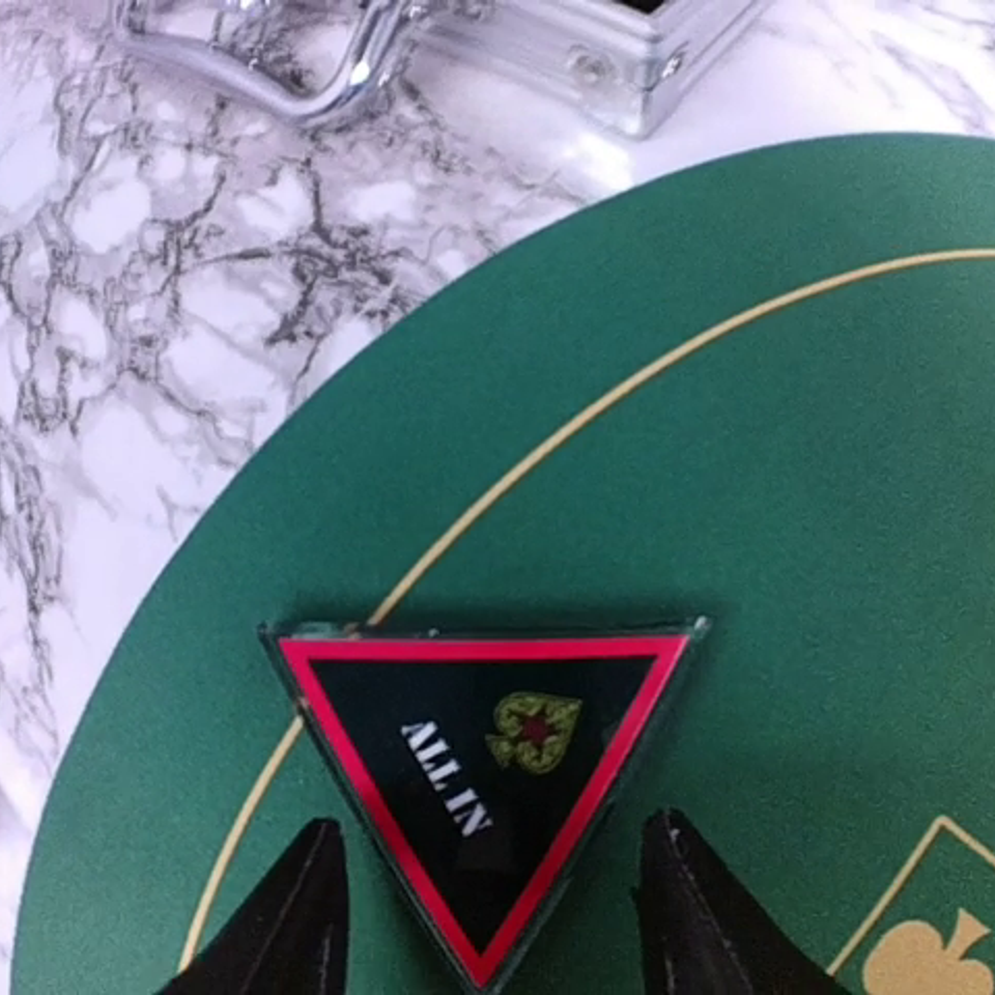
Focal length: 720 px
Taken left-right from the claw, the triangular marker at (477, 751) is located 0.2 cm to the left.
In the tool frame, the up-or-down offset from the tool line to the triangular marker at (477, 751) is 1.1 cm up.
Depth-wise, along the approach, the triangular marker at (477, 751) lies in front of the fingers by 1.0 cm.
